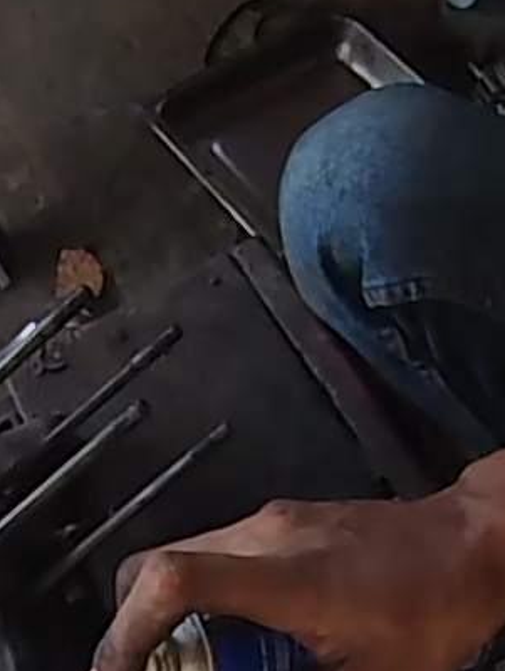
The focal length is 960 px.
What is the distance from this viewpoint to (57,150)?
3.450 feet

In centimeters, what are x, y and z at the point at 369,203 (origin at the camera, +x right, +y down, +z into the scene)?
(5.0, -5.6, 40.3)

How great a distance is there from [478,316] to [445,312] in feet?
0.050

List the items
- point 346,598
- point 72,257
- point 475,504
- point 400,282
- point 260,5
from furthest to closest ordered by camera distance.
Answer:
1. point 260,5
2. point 72,257
3. point 400,282
4. point 475,504
5. point 346,598

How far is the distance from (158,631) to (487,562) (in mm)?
123

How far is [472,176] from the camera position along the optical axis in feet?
1.340

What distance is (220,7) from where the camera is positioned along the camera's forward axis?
1073 mm

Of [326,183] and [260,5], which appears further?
[260,5]

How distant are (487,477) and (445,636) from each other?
71mm

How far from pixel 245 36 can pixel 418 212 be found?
0.742 meters

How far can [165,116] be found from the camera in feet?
3.131

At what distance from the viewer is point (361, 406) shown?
52.4cm

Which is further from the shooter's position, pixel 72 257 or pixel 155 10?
pixel 155 10

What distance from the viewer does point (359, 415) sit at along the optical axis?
52.5 centimetres

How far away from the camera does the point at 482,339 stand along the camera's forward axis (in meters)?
0.431

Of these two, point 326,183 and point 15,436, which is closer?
point 326,183

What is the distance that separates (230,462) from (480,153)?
0.713ft

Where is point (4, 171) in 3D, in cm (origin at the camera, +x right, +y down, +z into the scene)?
(-26.5, -17.5, 104.9)

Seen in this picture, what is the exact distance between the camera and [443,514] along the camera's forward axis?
1.190 feet

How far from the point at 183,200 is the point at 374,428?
498 millimetres

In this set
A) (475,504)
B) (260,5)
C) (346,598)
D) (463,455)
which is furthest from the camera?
(260,5)

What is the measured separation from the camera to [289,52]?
38.81 inches

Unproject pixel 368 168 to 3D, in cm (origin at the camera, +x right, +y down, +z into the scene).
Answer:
(4.9, -7.1, 40.3)
